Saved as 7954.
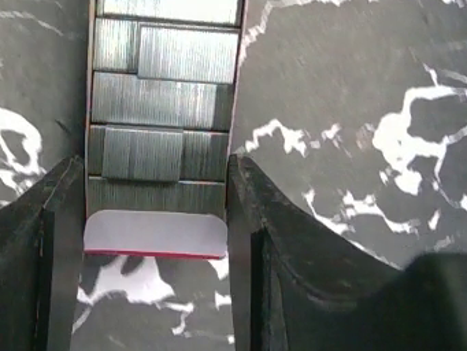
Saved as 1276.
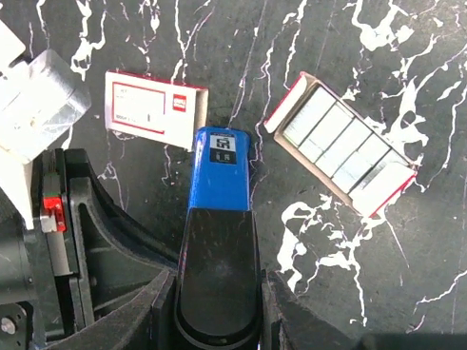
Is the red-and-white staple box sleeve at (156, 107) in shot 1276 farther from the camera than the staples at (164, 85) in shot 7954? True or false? True
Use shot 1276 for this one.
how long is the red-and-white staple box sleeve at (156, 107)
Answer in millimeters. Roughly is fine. 70
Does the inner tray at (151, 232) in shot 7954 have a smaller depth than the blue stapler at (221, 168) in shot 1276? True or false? True
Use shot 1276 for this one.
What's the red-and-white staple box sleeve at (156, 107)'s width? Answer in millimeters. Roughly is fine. 37
